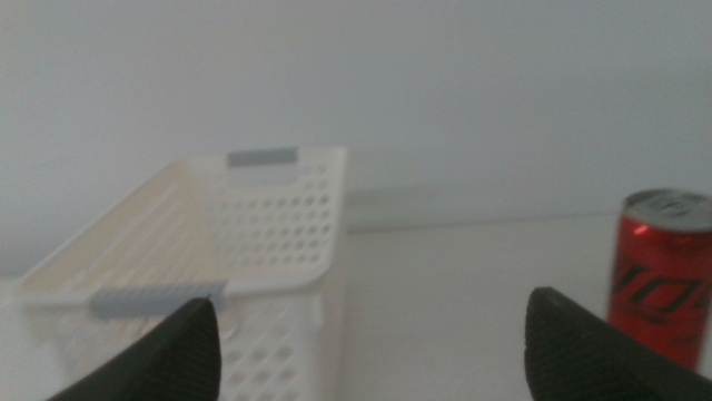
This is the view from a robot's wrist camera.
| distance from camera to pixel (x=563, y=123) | 59.3 centimeters |
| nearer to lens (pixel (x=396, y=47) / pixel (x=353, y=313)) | pixel (x=353, y=313) |
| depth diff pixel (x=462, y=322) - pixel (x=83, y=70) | -10.9 centimeters |
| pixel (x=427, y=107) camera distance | 58.3 centimeters |
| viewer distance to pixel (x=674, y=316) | 28.8 centimeters |
